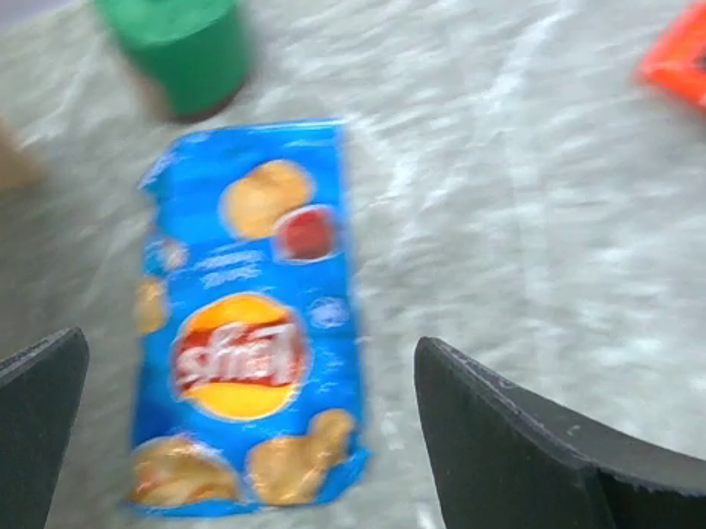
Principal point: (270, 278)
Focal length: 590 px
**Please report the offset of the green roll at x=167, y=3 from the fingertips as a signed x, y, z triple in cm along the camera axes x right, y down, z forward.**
-7.4, -23.2, 30.9

